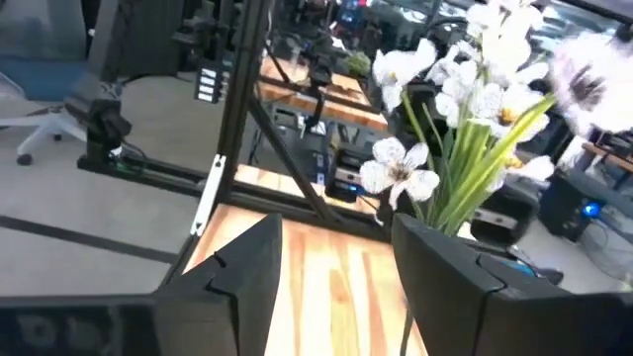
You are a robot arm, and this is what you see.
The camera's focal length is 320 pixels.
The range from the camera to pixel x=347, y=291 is 54.0 cm.
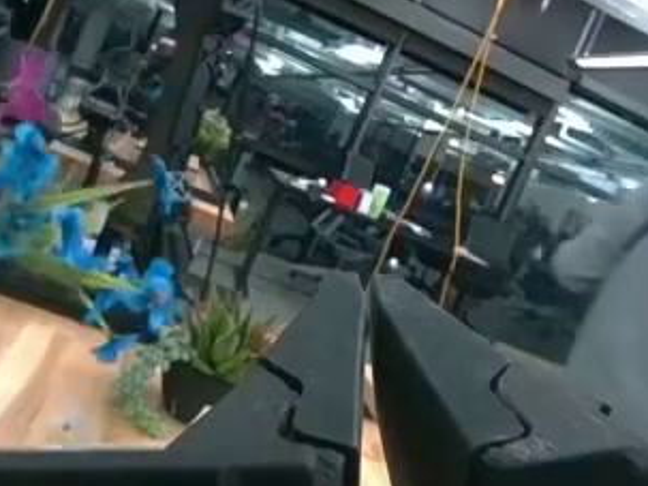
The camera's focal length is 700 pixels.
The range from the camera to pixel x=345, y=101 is 425.6 cm.
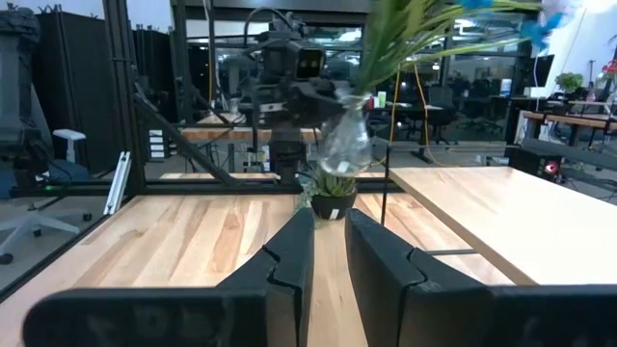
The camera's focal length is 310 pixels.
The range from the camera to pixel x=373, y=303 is 7.7 cm.
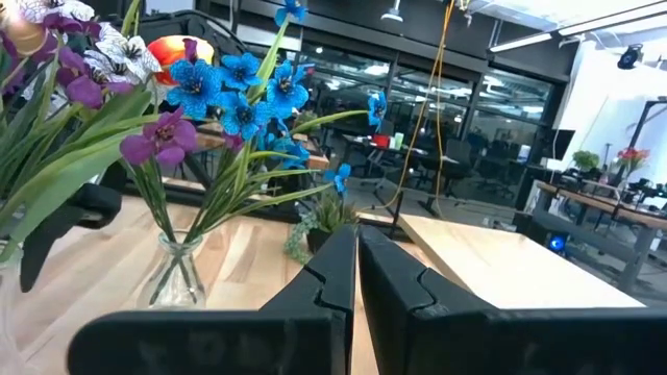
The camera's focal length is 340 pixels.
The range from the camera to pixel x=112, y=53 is 20.5 cm.
